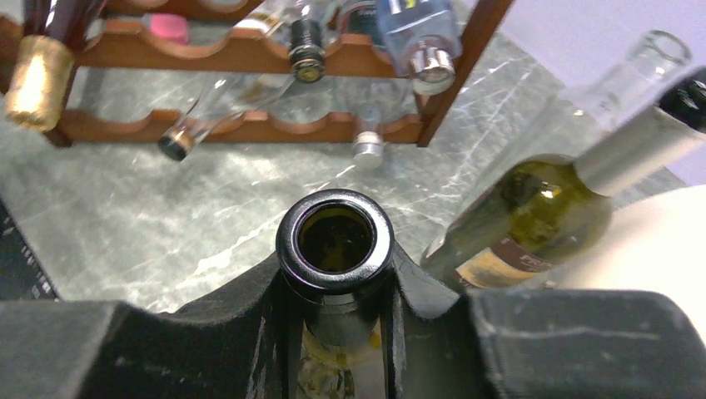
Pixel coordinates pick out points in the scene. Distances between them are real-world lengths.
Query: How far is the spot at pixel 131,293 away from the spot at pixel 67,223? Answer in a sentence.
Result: The distance of the spot at pixel 131,293 from the spot at pixel 67,223 is about 10.1 centimetres.
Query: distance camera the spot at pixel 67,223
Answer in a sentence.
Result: The spot at pixel 67,223 appears at a camera distance of 35.6 centimetres.
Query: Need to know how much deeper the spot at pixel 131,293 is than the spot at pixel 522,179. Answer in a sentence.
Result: In this image, the spot at pixel 131,293 is behind the spot at pixel 522,179 by roughly 10.3 centimetres.
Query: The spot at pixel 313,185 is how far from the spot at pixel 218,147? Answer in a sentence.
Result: Measured point to point, the spot at pixel 218,147 and the spot at pixel 313,185 are 12.0 centimetres apart.
